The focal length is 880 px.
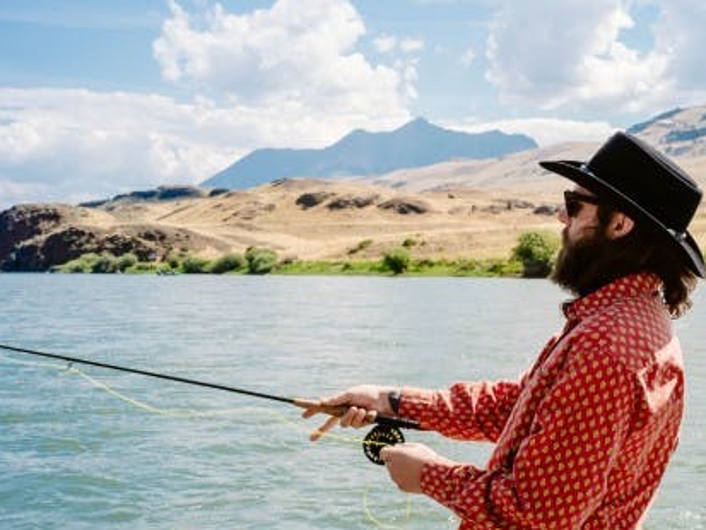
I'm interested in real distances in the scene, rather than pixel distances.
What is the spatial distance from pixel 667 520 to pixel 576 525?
27.0 feet

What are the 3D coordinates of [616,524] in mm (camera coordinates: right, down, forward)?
(816, 804, 2700)

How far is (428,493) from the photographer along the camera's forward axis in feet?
8.90

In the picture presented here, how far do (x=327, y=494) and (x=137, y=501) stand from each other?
226 centimetres

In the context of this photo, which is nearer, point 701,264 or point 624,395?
point 624,395

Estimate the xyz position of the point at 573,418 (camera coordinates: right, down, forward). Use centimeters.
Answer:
(61, 42, 240)

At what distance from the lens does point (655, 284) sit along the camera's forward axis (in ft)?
8.93

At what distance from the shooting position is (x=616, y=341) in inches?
95.8

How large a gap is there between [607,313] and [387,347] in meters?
23.6

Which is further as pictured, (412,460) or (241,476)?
(241,476)

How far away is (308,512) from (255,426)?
463 centimetres

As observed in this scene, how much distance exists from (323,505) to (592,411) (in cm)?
866

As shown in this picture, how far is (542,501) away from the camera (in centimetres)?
243

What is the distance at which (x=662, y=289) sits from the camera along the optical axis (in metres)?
2.88

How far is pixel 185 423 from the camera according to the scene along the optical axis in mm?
15061

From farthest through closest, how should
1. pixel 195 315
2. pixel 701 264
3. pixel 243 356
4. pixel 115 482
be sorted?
pixel 195 315 > pixel 243 356 > pixel 115 482 > pixel 701 264

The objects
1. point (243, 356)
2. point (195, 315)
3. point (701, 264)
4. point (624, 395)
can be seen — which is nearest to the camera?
point (624, 395)

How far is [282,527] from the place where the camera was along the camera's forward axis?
9.78 meters

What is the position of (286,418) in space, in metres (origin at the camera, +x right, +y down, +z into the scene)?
(-1.13, 2.61, 15.17)

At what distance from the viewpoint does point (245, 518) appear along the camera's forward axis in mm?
10024

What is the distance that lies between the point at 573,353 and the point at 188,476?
32.9ft

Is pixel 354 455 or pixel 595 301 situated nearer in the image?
pixel 595 301

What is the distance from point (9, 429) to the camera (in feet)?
48.5
